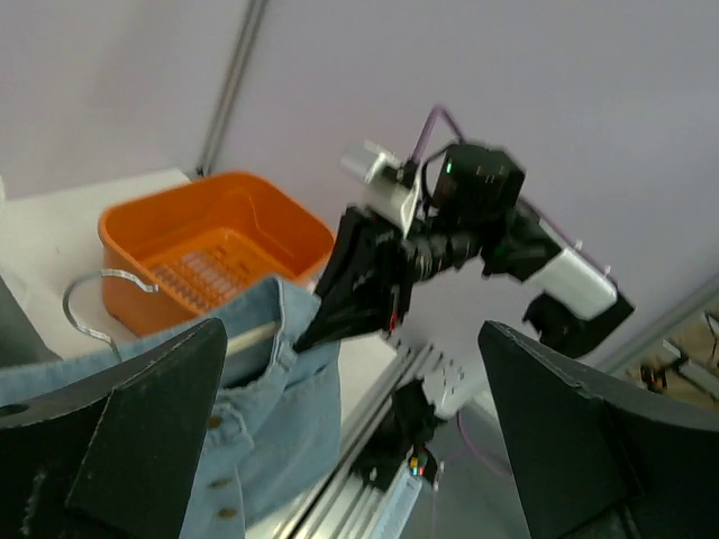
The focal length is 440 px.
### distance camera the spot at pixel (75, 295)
27.7 inches

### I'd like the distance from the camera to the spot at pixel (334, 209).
40.7 inches

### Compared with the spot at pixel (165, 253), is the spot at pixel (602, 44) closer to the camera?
Yep

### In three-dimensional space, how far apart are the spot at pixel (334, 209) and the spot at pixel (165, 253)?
15.2 inches

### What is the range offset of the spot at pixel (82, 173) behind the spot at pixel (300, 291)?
20.0 inches

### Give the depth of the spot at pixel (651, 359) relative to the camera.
50.1 inches

